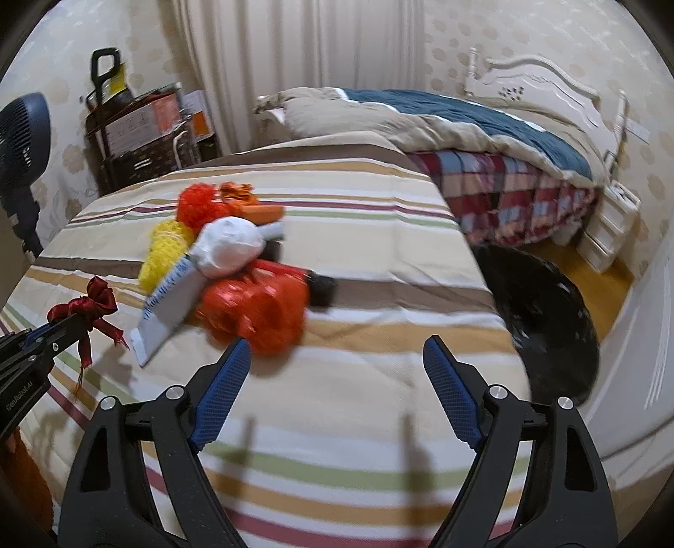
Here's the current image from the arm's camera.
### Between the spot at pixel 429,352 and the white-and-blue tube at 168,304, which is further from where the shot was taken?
The white-and-blue tube at 168,304 lies farther out.

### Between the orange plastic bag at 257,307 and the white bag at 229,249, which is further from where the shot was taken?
The white bag lies farther out.

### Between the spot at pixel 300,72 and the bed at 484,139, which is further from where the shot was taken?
The spot at pixel 300,72 lies farther out.

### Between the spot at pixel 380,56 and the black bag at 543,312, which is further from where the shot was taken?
The spot at pixel 380,56 lies farther out.

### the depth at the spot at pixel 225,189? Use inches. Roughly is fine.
Roughly 10 in.

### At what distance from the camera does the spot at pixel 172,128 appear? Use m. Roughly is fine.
It's roughly 0.99 m from the lens.

